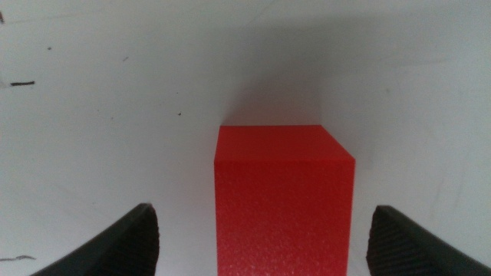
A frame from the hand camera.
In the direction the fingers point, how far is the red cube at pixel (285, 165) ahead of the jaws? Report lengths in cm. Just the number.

1.3

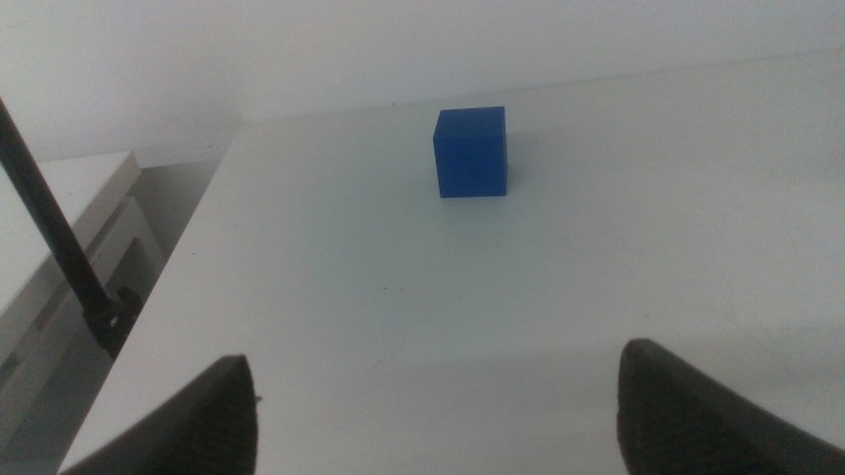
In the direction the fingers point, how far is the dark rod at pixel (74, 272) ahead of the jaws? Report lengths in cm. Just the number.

28.7

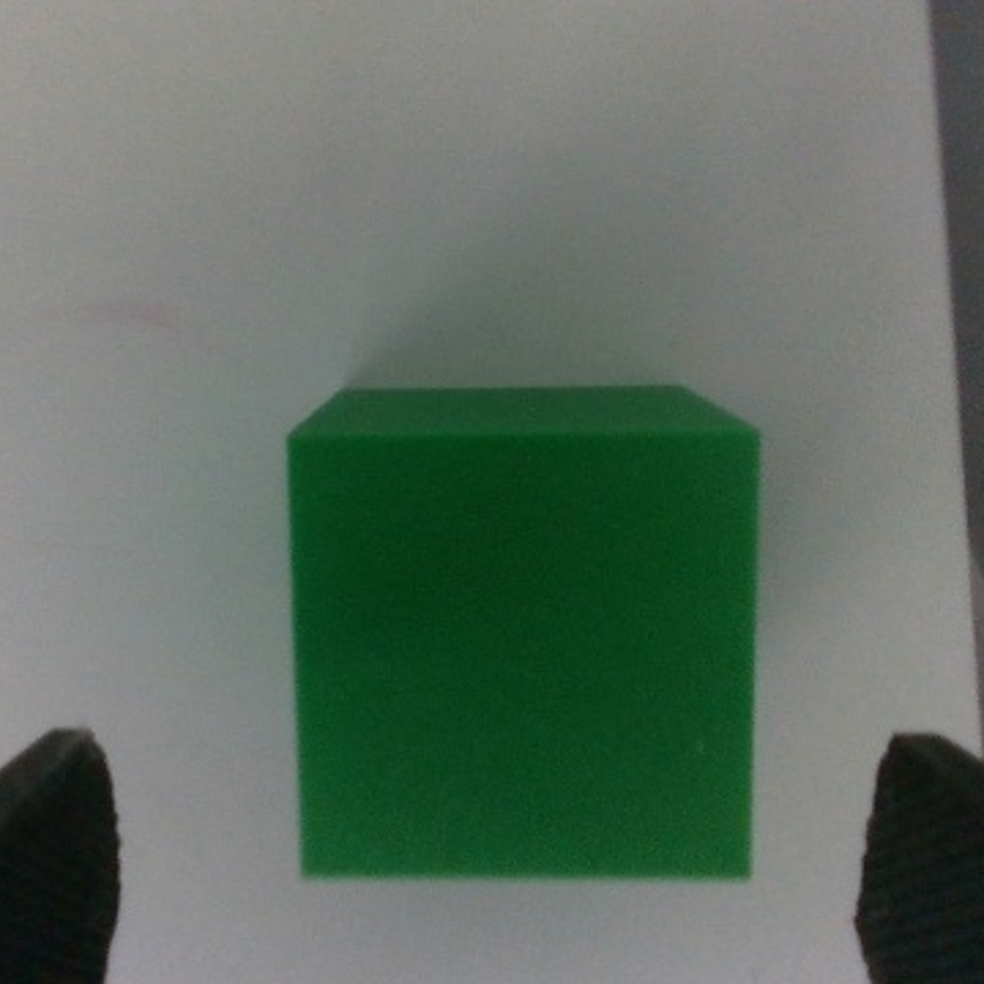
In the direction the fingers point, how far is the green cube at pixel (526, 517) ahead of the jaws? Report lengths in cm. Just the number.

2.0

